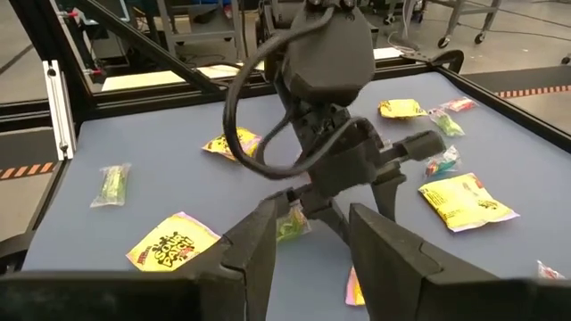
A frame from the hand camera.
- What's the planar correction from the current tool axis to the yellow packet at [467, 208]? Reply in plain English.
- Shift 20 centimetres to the right and 11 centimetres down.
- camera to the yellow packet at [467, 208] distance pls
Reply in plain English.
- Its depth is about 34 centimetres.
